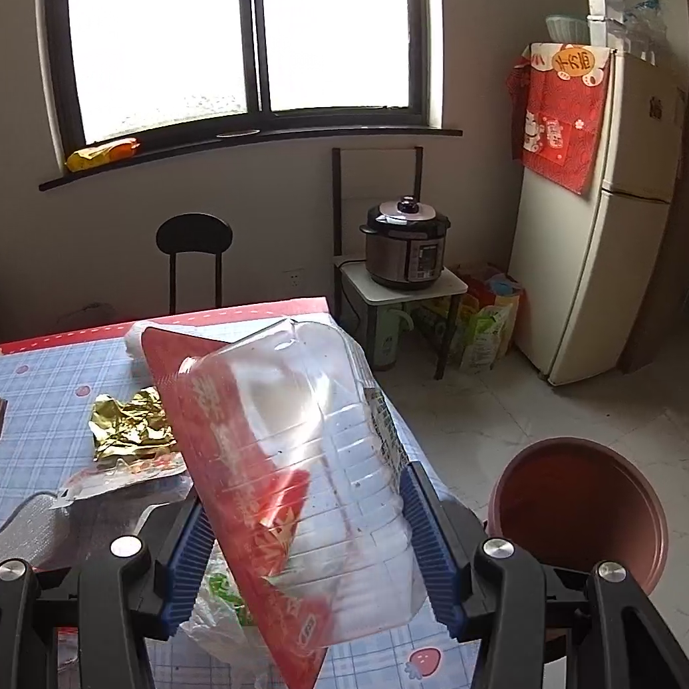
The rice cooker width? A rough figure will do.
0.26 meters
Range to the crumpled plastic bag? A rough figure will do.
0.24 meters
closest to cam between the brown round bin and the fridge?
The brown round bin
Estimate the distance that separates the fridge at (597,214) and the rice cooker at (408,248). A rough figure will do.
0.70 meters
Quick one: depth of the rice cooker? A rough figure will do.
1.20 meters
